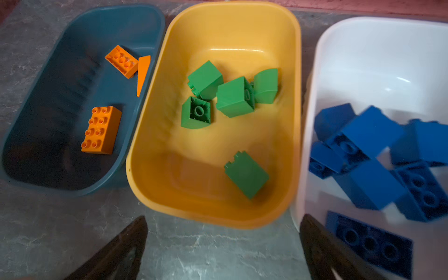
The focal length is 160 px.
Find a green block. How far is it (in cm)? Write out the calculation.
Location: (248, 175)
Edges: (235, 184), (256, 163)
Size in the image = sqrt((256 - 235)**2 + (184 - 163)**2) = 30 px
True size ~ 3.1 cm
Depth = focal length * true size / size in the image = 160 * 3.1 / 30 = 16.5 cm
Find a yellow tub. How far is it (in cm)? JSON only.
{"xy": [241, 35], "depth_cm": 23.6}
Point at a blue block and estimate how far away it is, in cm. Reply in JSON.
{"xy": [385, 249], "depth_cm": 14.6}
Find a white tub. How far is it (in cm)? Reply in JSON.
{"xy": [381, 59], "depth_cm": 19.9}
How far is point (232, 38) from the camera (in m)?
0.242
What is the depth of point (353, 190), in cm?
16.3
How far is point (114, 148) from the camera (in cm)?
23.1
